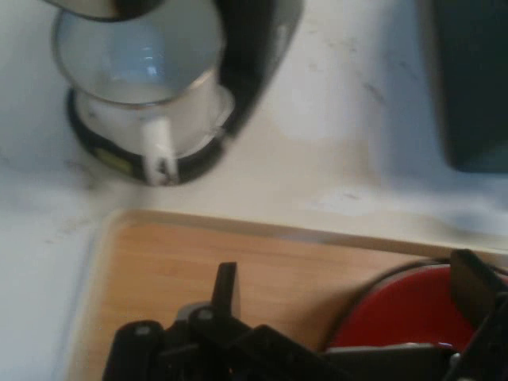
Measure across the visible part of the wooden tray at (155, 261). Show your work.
Real span ≈ 23.4 cm
Opposite edges: (83, 300), (446, 248)
Apparent span = sqrt((446 - 83)^2 + (300 - 248)^2) = 367 px
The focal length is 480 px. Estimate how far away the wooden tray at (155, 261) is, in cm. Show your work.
Depth = focal length * real span / apparent span = 480 * 23.4 / 367 = 30.6 cm
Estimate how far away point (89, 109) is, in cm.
30.8
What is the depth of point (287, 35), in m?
0.343
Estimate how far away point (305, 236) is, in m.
0.317
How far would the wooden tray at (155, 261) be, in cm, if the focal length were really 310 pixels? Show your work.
Depth = focal length * real span / apparent span = 310 * 23.4 / 367 = 19.8 cm
